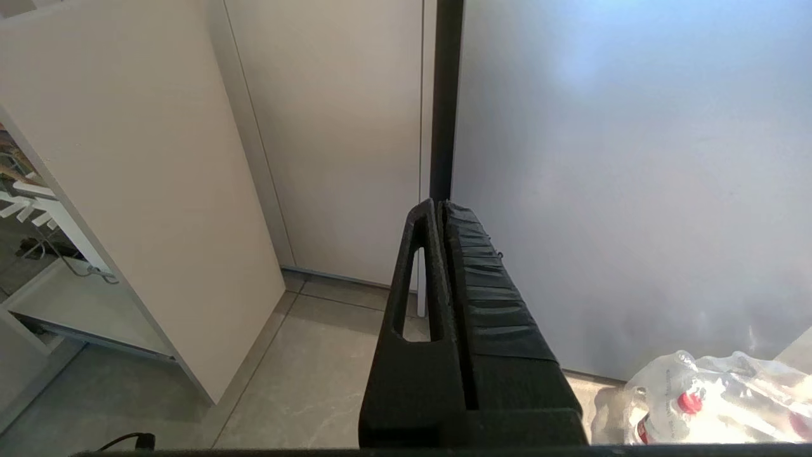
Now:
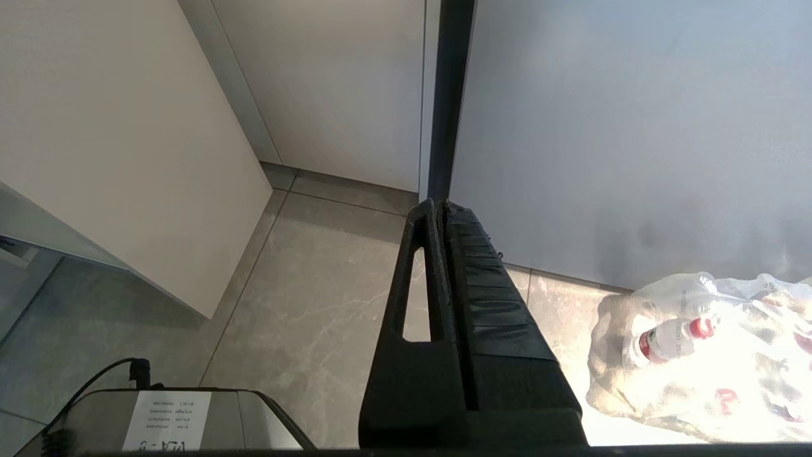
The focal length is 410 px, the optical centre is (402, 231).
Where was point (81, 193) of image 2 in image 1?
[143, 258]
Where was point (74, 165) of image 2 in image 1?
[144, 235]
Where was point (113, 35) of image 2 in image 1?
[191, 146]
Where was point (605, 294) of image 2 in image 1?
[600, 387]
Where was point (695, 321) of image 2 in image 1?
[681, 396]
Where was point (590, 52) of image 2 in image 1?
[541, 153]
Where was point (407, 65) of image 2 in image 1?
[407, 174]
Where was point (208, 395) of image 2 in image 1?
out of view
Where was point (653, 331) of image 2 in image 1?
[647, 415]
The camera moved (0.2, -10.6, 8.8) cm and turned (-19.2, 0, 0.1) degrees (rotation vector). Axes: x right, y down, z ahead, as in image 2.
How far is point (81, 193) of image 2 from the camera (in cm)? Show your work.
In image 1: (143, 258)
Lens distortion: small
Without the rotation = (143, 258) rotated by (19.2, 0, -0.1) degrees = (134, 118)
Parallax in y = 118 - 193 = -75 px
Pixels from centre = 118 - 231 = -113 px
Depth = (focal length * move down - pixels from centre * move ahead) / parallax = (410 * (-10.6) - (-113) * 8.8) / (-75) = (-4346 - (-994.4)) / (-75) = -3351.6 / (-75) = 44.7 cm
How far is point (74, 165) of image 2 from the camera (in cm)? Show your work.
In image 1: (144, 235)
Lens distortion: small
Without the rotation = (144, 235) rotated by (19.2, 0, -0.1) degrees = (130, 93)
Parallax in y = 93 - 165 = -72 px
Pixels from centre = 93 - 231 = -138 px
Depth = (focal length * move down - pixels from centre * move ahead) / parallax = (410 * (-10.6) - (-138) * 8.8) / (-72) = (-4346 - (-1214.4)) / (-72) = -3131.6 / (-72) = 43.5 cm
